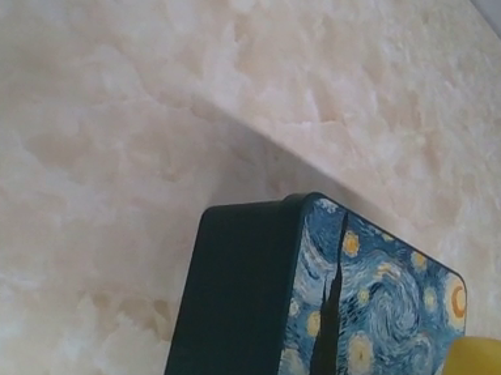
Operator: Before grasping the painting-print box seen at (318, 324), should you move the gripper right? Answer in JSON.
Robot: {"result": true}
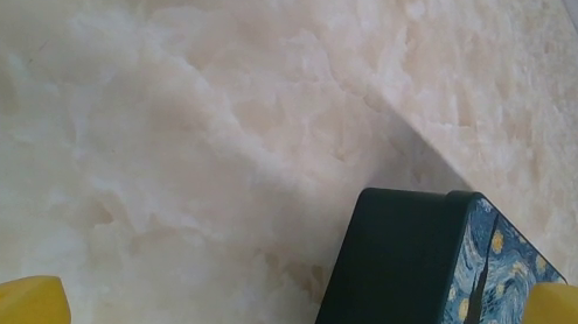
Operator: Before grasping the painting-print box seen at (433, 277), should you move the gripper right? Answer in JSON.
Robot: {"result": true}
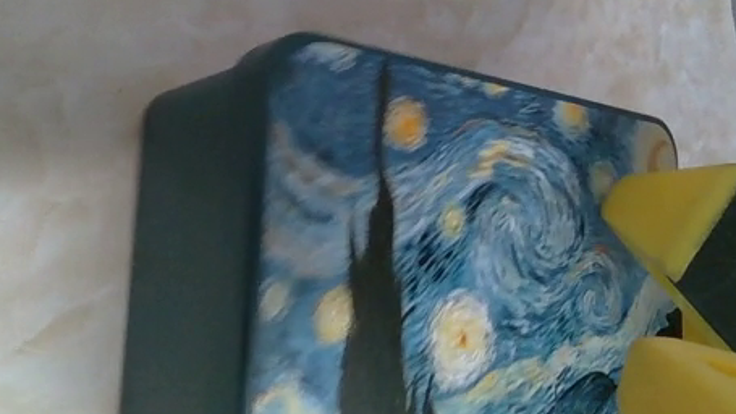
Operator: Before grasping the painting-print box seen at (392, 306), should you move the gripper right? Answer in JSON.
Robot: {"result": true}
